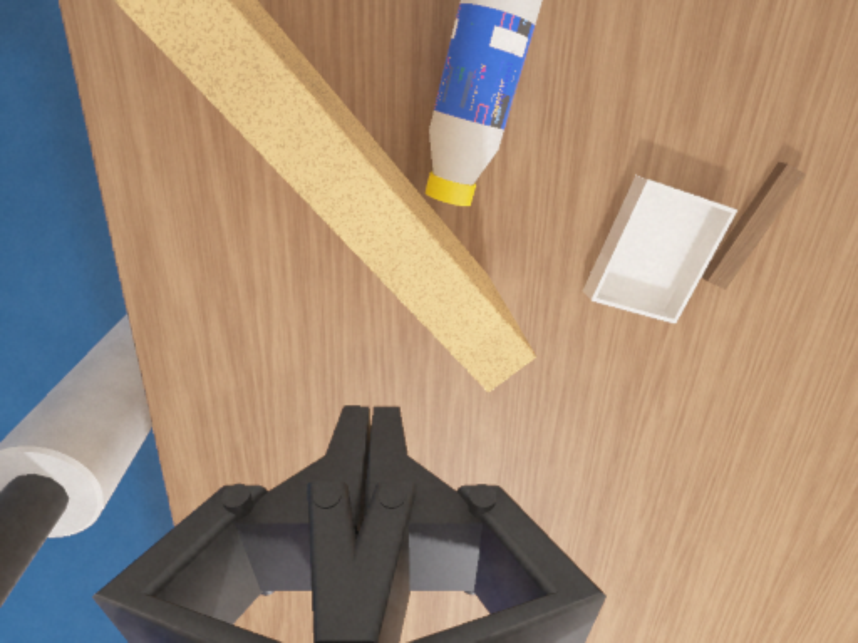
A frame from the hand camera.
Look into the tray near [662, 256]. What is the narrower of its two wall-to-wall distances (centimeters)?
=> 6.7
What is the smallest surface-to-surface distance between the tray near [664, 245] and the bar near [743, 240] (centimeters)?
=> 1.4
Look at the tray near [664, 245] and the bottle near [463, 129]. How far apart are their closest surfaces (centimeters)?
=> 10.5
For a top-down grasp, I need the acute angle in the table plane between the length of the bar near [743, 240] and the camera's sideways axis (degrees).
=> 66
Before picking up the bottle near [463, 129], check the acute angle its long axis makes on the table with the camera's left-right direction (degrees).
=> 76
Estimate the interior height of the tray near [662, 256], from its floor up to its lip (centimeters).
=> 1.5
